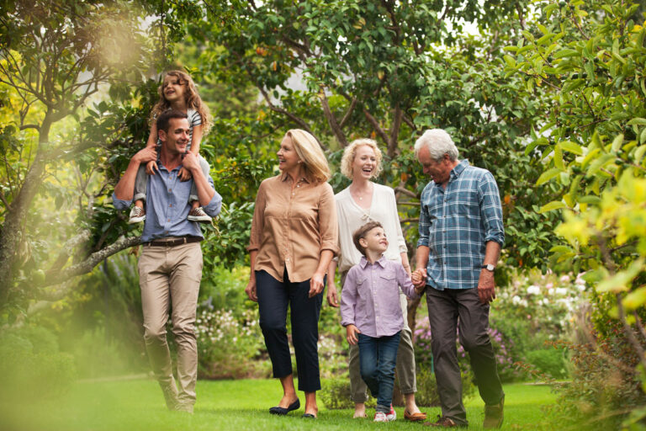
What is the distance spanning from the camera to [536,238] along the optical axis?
6.30 m

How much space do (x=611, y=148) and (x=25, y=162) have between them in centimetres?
735

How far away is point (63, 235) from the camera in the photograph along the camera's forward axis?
1170 centimetres

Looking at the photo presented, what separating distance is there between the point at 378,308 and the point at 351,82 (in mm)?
3672

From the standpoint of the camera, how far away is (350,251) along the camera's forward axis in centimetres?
512

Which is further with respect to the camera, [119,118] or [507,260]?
[507,260]

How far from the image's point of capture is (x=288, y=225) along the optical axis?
15.1 ft

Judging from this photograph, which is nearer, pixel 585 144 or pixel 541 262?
pixel 585 144

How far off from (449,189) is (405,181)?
2.82m

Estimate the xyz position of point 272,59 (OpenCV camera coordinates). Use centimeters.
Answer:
(-68, -211, 854)

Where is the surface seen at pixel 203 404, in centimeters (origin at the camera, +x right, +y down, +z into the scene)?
(-175, 277, 927)

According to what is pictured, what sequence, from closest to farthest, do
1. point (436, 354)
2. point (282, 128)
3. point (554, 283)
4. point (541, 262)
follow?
point (436, 354)
point (541, 262)
point (282, 128)
point (554, 283)

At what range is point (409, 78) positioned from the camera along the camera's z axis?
22.4 feet

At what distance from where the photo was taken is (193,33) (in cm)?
812

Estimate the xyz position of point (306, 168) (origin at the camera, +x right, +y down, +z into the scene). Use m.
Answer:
(-0.12, -0.36, 4.81)

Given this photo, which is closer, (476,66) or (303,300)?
(303,300)

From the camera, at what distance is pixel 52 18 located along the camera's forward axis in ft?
14.5

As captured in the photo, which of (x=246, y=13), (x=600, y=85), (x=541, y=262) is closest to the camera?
(x=600, y=85)

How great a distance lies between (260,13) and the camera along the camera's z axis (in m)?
7.48

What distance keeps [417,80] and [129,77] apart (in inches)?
118

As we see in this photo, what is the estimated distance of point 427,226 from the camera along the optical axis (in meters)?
4.83

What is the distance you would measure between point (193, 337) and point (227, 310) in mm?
10253

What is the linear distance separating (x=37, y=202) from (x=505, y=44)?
1051 cm
